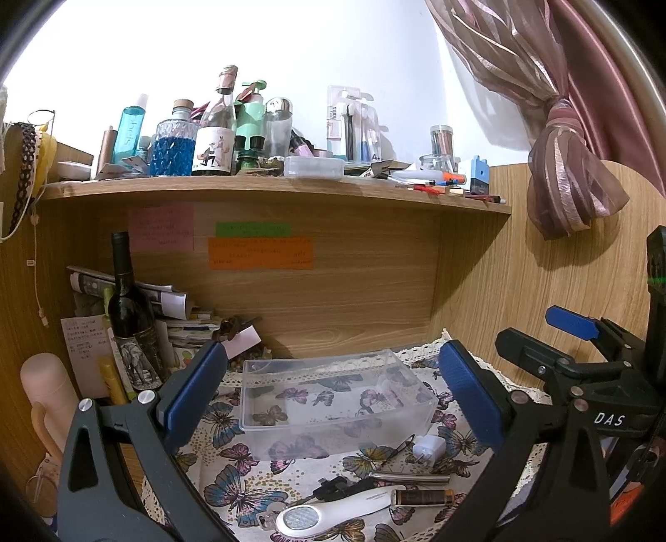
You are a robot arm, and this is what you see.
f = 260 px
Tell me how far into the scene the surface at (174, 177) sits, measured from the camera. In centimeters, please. about 21.9 centimeters
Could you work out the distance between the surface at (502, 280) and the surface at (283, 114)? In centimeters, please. about 48.7 centimeters
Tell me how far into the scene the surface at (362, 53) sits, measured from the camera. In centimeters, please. about 46.3 centimeters
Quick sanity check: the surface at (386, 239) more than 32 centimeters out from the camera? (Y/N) Y
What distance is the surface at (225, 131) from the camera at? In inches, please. about 10.1 inches
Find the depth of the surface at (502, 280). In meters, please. about 0.416 meters
